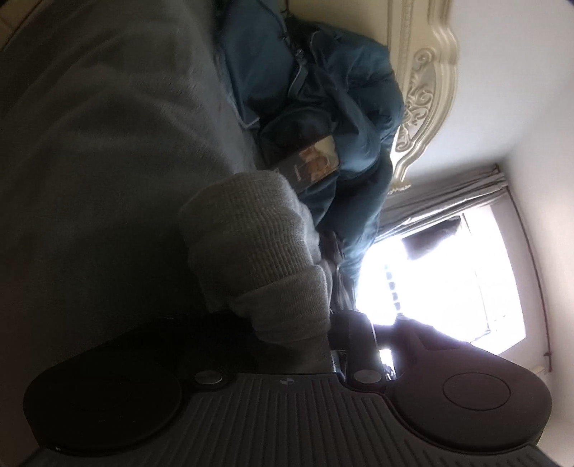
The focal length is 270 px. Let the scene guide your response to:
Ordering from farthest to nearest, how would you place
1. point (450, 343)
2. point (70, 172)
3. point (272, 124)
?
point (272, 124) → point (70, 172) → point (450, 343)

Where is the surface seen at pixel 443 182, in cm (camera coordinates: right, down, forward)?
(141.9, -50.6, 213.0)

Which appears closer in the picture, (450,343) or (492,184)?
(450,343)

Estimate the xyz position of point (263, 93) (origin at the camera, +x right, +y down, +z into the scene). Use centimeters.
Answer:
(-4.0, -23.8, 40.0)

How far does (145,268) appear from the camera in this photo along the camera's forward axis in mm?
116

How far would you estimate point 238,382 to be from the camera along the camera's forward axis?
0.198 feet

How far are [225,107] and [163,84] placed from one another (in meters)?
0.11

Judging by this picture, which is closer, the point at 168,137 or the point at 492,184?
the point at 168,137

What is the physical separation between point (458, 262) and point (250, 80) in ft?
8.97

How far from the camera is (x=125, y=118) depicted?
12.1 centimetres

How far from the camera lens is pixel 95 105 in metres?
0.11

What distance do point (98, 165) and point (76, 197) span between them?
20 mm

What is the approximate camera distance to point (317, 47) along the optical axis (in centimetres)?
49.0

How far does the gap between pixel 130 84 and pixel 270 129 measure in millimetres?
327

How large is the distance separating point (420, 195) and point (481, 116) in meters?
0.95

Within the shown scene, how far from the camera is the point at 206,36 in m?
0.26

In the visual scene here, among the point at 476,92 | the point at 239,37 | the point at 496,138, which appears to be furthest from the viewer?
the point at 496,138

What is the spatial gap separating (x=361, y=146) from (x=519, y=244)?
2715mm

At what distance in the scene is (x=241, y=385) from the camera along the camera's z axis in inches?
2.34

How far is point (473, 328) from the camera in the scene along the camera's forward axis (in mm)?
2272

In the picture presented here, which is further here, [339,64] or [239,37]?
[339,64]

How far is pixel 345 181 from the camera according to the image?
2.048 feet

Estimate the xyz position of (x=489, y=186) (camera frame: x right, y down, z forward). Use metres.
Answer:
(1.950, -0.497, 2.045)
